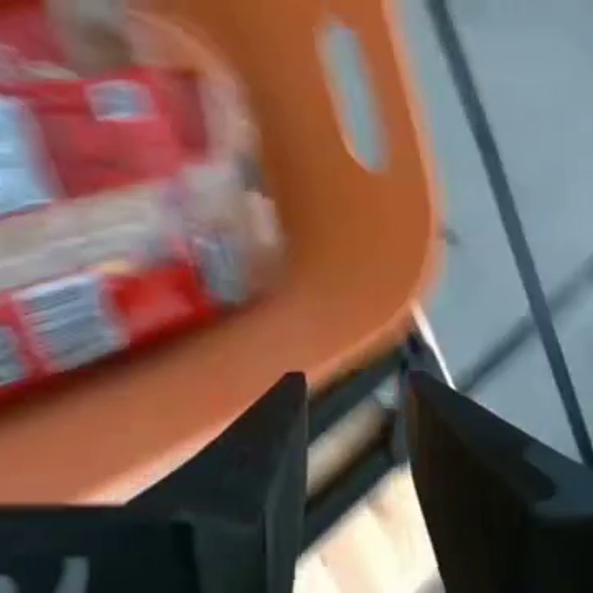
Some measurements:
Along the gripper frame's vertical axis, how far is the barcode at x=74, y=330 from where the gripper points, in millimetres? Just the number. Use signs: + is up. -39
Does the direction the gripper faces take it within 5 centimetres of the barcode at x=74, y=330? No
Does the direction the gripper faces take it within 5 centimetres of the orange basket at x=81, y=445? No
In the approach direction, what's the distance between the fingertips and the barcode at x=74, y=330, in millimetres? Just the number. 120
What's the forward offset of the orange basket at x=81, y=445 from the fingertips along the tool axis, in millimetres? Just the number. 72
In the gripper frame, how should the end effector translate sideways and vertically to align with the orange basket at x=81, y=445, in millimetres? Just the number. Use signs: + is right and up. -97, -65
